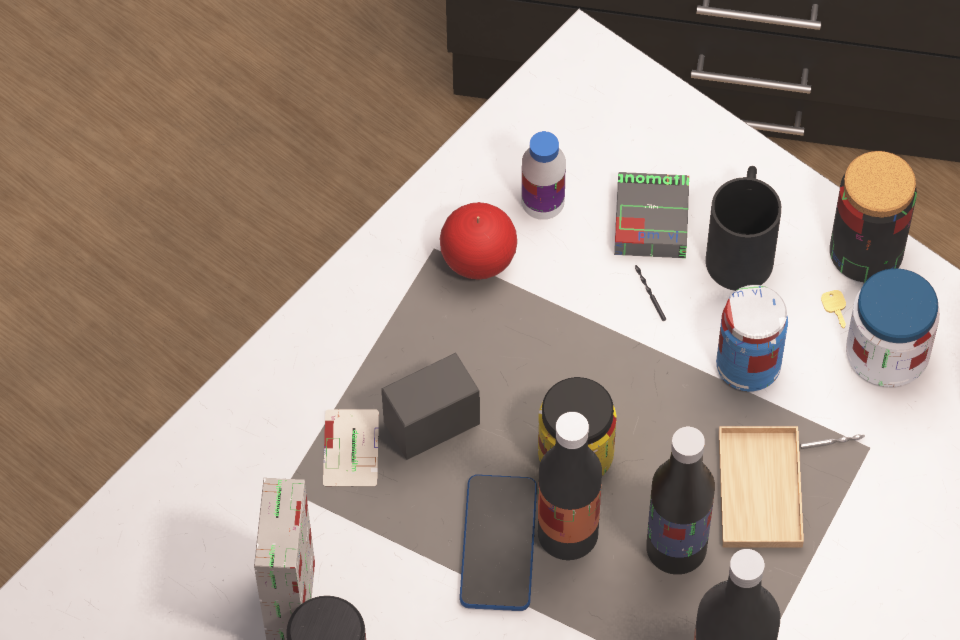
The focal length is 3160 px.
### distance from camera to the card at column 350, row 448 (cm)?
I'd say 317 cm.

### what is distance of the bottle at column 543, row 177 to the camera
Give it in cm.
Looks like 323 cm.

### quick check: the jar at column 752, row 338 or the point at column 63, row 507 closer to cam?
The closer one is the jar at column 752, row 338.

### What is the direct line distance between the bottle at column 543, row 177 and the box at column 652, row 215 (cm)?
The distance is about 13 cm.

### Give me the depth of the box at column 652, row 215. Give it in cm.
327 cm, roughly.

### Compute the depth of the point at column 785, row 140 in camera coordinates. Give it in cm.
That's 445 cm.

### the point at column 576, row 169 vs the point at column 722, row 605, which is further away
The point at column 576, row 169 is further.

### How far off is the point at column 403, row 349 from whoever took this picture (cm)?
Approximately 323 cm.

